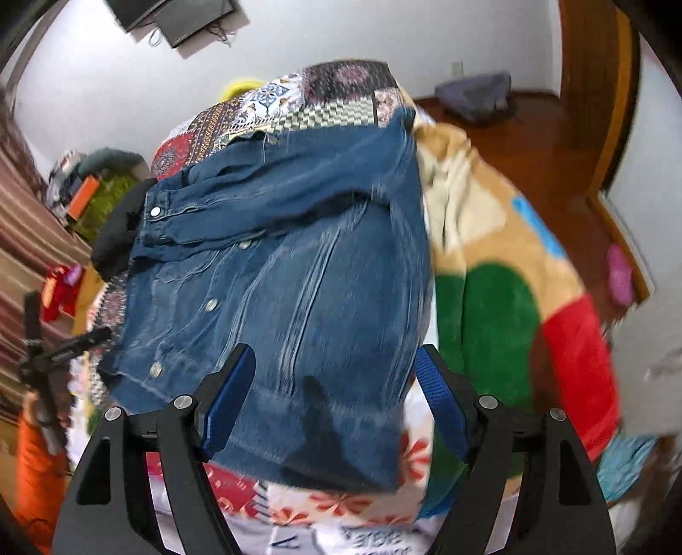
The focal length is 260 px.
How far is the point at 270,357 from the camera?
156 mm

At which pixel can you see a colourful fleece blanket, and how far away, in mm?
(512, 277), 164 mm

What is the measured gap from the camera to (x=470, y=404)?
0.227 feet

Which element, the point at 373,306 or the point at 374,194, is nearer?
the point at 373,306

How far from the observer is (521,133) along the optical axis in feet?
3.128

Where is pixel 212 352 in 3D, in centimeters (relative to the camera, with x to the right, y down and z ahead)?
(-9.5, 5.4, 18.7)

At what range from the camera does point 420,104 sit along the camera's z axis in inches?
48.91

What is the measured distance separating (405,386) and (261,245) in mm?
242

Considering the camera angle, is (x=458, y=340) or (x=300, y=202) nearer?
(x=458, y=340)

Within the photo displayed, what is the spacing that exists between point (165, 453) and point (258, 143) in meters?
0.425

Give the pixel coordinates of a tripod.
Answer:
[43, 354]

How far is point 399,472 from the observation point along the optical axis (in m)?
0.110

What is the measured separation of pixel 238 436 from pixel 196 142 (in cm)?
75.3

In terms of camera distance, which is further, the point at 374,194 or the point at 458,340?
the point at 374,194

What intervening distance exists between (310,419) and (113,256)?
1.716 feet

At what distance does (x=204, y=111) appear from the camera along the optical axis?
64.8 centimetres

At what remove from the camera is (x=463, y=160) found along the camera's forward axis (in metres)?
0.270

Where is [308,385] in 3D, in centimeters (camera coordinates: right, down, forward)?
(-1.3, 5.6, 13.7)

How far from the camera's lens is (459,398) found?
2.85 inches
